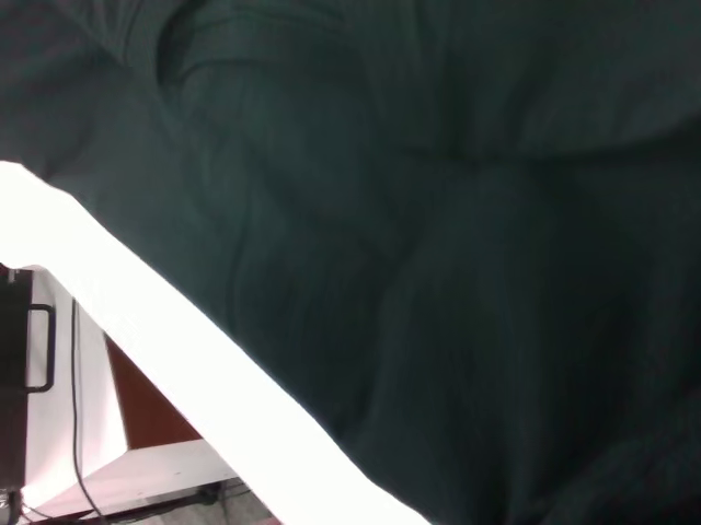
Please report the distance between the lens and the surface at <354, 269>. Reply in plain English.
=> In this image, the depth of the surface at <354, 269> is roughly 24.8 cm.
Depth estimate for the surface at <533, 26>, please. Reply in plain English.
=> In camera coordinates, the surface at <533, 26> has a depth of 21.3 cm.
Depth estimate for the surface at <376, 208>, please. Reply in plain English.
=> The estimated depth of the surface at <376, 208> from the camera is 24.4 cm.
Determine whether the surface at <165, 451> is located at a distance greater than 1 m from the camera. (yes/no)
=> no
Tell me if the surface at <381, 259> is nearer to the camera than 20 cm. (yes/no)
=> no
